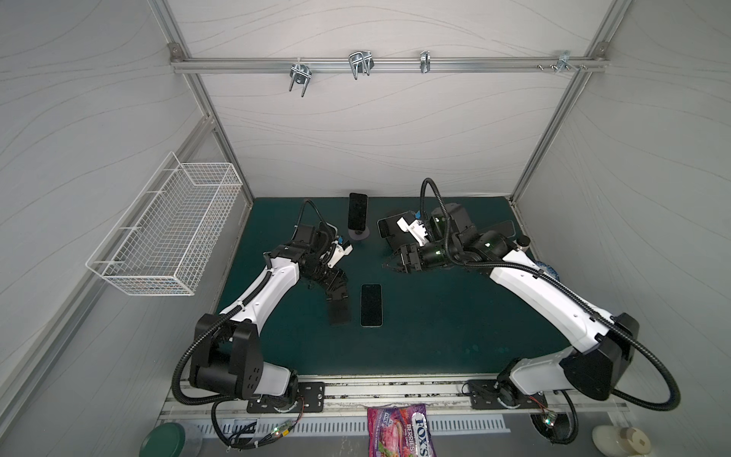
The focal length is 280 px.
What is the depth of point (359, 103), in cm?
93.6
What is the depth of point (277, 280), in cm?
54.0
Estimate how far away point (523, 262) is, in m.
0.50
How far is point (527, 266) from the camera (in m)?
0.48
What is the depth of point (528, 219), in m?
1.23
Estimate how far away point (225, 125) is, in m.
1.00
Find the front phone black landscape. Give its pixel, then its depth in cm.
(373, 309), 90.0 cm
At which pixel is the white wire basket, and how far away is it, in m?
(166, 241), 0.699 m
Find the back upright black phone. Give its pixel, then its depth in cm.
(357, 209), 105.5 cm
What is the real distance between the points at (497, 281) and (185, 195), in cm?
83.7
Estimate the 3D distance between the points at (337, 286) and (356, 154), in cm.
56.6
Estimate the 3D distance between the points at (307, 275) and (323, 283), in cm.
6.8
